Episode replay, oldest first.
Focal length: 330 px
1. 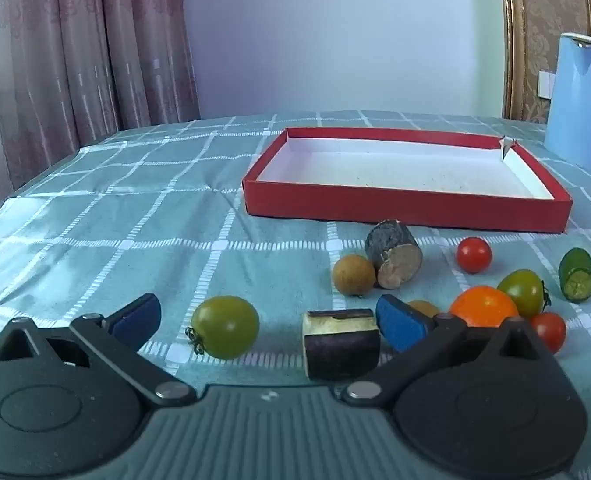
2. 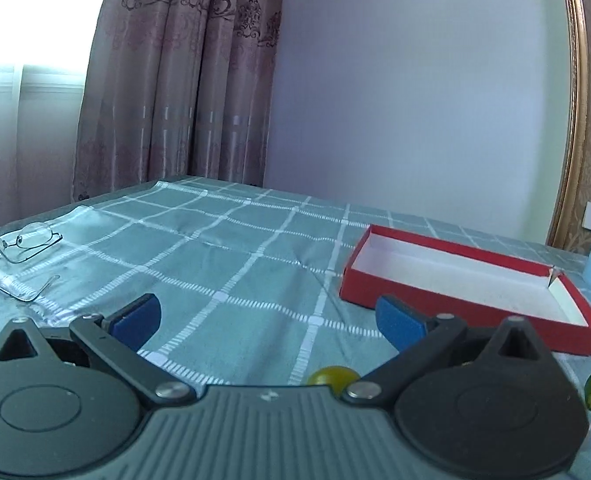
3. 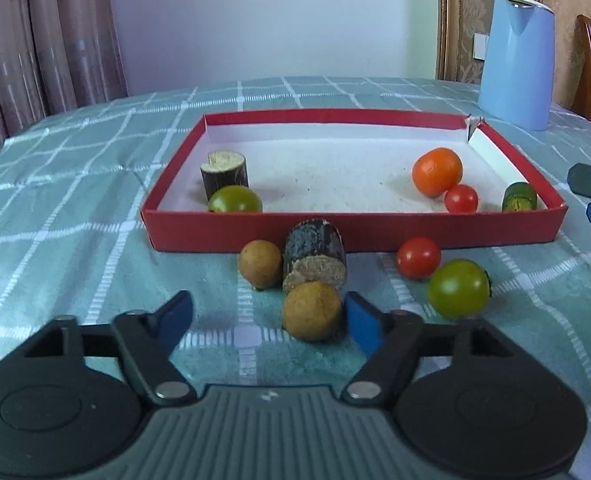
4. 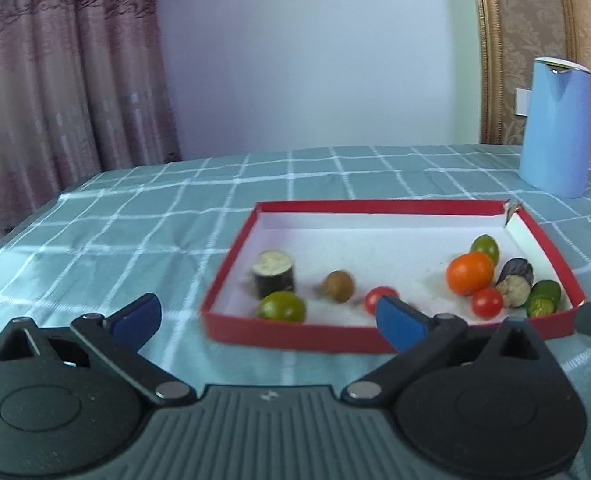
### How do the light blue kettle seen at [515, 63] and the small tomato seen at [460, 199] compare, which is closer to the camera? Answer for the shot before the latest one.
small tomato

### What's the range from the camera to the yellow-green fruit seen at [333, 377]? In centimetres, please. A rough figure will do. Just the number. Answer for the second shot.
18

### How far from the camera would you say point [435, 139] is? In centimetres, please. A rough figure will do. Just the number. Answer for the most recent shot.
106

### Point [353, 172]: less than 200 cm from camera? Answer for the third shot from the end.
yes

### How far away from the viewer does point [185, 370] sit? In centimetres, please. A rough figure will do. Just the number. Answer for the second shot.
19

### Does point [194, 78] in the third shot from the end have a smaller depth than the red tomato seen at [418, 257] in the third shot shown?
no

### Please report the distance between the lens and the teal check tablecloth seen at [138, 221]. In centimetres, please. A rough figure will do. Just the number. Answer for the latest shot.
43

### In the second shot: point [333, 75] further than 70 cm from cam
yes

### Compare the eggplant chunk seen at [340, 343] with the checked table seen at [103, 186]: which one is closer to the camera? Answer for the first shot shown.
eggplant chunk

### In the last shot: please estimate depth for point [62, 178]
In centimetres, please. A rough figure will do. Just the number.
77

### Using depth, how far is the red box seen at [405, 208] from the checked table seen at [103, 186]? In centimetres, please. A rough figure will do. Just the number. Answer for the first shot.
36

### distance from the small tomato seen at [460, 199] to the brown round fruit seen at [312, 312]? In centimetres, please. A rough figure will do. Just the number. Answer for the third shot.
15

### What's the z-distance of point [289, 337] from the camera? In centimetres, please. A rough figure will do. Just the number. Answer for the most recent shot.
22

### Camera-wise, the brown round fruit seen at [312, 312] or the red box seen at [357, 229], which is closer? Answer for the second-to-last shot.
brown round fruit

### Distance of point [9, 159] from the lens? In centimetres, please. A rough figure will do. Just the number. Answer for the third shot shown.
36

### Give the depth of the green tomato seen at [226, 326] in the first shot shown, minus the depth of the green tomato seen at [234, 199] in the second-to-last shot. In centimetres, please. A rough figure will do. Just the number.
-4

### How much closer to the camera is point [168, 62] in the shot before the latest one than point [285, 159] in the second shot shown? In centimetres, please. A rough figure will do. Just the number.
33

